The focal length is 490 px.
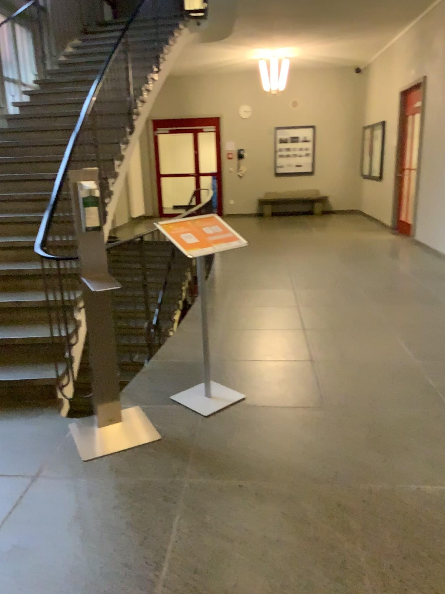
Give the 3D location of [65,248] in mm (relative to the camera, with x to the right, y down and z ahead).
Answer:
(-898, -241, 2797)

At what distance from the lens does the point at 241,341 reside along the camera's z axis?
3818 millimetres

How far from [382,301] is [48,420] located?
3.22 m

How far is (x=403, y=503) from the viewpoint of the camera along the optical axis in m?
1.98

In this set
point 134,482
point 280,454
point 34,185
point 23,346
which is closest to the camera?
point 134,482

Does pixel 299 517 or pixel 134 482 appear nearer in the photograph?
pixel 299 517

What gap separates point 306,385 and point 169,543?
4.87 feet

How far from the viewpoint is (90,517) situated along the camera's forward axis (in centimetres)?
195

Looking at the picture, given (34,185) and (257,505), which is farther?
(34,185)

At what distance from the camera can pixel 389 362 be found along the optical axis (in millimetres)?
3359

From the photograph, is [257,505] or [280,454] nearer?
[257,505]

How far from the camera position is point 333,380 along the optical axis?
10.2ft

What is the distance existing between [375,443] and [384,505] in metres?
0.47

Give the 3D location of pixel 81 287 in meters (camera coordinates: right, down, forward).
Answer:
(-0.74, -0.01, 2.59)

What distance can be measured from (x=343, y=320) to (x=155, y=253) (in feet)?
5.69

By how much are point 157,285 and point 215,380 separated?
93cm

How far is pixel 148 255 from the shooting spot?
3.56 metres

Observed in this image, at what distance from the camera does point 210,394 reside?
9.75 ft

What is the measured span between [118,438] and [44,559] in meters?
0.77

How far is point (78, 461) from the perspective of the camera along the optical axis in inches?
91.3

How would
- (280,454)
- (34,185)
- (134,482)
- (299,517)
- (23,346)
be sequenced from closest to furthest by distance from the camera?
(299,517) < (134,482) < (280,454) < (23,346) < (34,185)

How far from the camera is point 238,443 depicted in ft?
8.04

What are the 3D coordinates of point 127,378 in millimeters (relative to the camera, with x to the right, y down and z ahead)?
(-594, 553, 3080)
